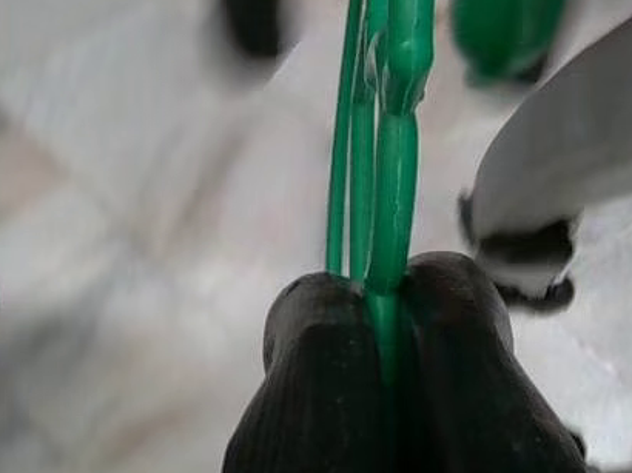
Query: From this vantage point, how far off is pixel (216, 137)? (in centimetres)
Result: About 95.6 centimetres
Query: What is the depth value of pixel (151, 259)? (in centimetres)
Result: About 92.3 centimetres
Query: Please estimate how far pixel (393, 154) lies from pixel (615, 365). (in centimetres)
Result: About 83.7 centimetres
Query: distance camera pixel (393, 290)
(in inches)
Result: About 3.3 inches
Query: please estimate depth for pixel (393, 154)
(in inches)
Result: About 3.1 inches
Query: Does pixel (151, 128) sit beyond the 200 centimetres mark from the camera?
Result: No
